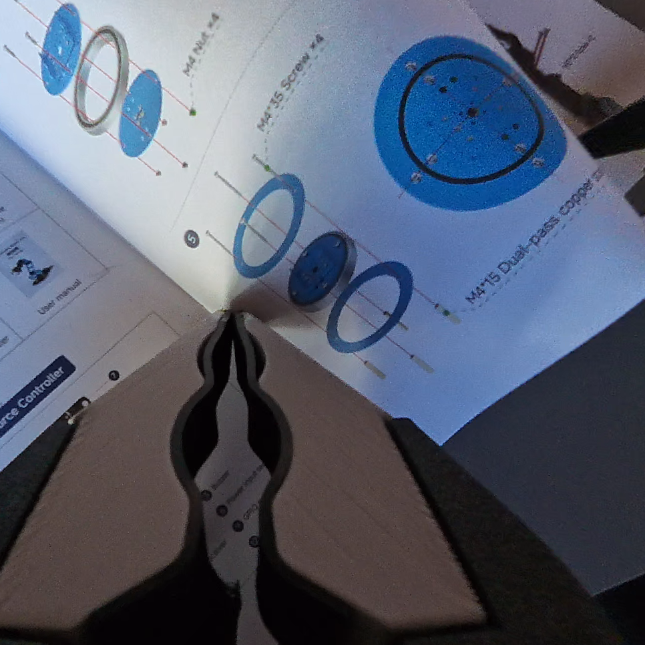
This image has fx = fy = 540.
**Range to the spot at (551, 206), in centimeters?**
Approx. 12.8cm.

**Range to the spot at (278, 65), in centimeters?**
Approx. 13.8cm.

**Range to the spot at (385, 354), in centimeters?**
Approx. 13.9cm.

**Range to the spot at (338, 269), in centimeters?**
Approx. 13.7cm.

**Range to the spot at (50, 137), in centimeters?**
Approx. 15.5cm.

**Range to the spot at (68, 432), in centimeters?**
Approx. 8.5cm.

